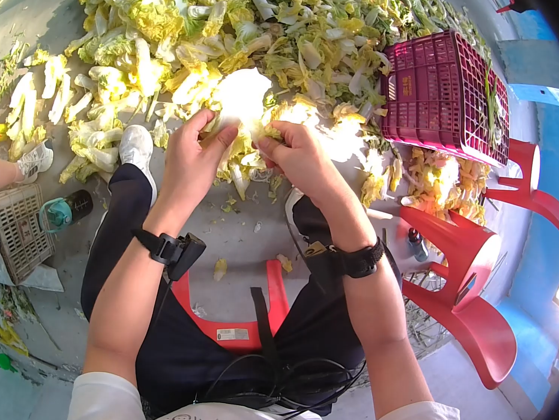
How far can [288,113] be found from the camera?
0.743 m

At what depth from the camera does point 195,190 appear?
0.862 feet

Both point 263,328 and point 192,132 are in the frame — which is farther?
point 263,328

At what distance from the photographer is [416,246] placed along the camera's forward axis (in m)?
1.072

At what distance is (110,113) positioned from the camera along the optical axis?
605mm

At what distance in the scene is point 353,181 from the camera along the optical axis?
904 millimetres

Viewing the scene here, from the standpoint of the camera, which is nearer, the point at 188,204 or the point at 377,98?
the point at 188,204

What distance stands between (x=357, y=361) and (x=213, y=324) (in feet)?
1.144

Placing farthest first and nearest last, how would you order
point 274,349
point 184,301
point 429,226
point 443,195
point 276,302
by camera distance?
point 443,195 → point 429,226 → point 276,302 → point 184,301 → point 274,349

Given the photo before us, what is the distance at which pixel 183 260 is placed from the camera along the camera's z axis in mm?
295

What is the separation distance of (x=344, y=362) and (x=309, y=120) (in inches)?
29.01

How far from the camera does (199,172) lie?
26.2 centimetres

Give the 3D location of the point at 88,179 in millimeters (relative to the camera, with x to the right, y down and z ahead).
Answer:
(-731, -125, 657)

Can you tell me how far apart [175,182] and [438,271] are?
1.484m

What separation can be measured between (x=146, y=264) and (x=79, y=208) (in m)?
0.656

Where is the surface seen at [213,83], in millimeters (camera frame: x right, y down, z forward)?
(-212, -435, 675)

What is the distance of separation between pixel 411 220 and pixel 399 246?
0.163 m

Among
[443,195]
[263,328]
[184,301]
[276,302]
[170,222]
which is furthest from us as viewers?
[443,195]

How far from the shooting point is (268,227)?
86.7cm

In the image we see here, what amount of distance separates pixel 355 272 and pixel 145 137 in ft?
2.394

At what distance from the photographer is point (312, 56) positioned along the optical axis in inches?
26.30

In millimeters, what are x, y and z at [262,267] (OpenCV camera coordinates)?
(-68, 231, 906)
